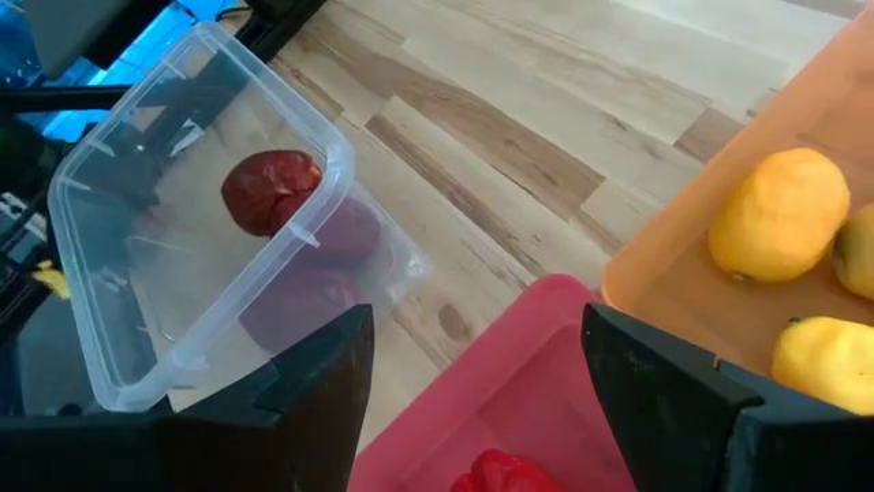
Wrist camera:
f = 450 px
How far must I push the gripper forward so the fingertips line up with the orange bin at <665, 286>? (Unit: centimetres)
=> 15.6 centimetres
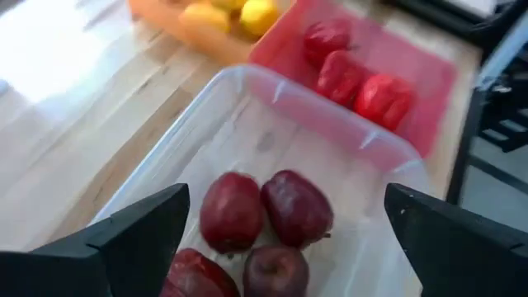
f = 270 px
How far must I push the gripper forward so the fingertips line up with the yellow lemon at <202, 12>? (Unit: centimetres)
=> 33.2 centimetres
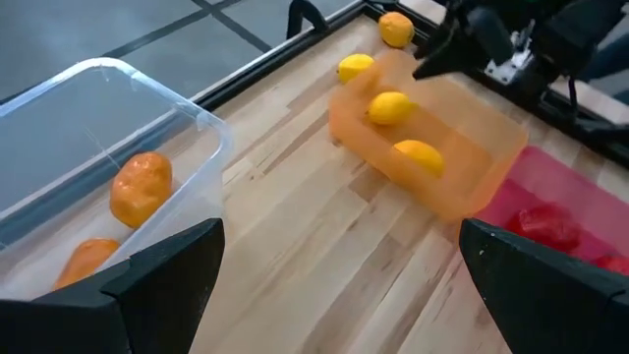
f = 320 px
How far must I push the gripper forward so the fingertips line up with the yellow lemon at <416, 148>? (Unit: centimetres)
=> 33.7 centimetres
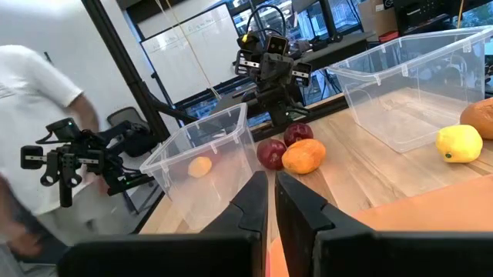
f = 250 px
How far must I push the gripper forward so the fingertips line up with the orange-yellow fruit at <303, 156>? (Unit: centimetres)
=> 32.9 centimetres
